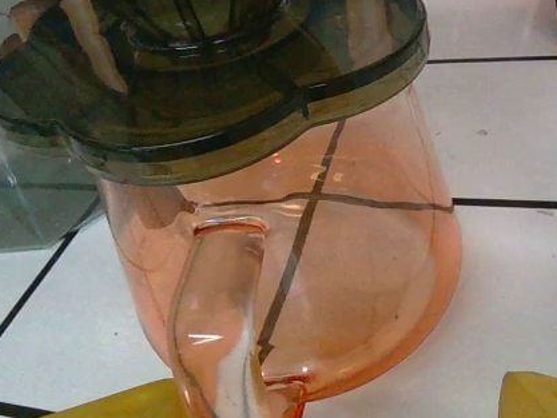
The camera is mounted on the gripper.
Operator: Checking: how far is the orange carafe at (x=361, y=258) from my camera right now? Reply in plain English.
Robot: In this image, the depth of the orange carafe at (x=361, y=258) is roughly 17.9 centimetres.
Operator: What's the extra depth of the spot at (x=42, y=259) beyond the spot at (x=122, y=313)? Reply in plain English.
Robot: The depth of the spot at (x=42, y=259) exceeds that of the spot at (x=122, y=313) by 3.2 centimetres.
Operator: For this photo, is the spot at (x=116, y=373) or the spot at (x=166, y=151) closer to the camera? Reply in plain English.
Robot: Between the spot at (x=116, y=373) and the spot at (x=166, y=151), the one that comes first in depth is the spot at (x=166, y=151).
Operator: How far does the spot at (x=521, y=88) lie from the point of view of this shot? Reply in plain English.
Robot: In this image, the depth of the spot at (x=521, y=88) is roughly 22.6 centimetres.
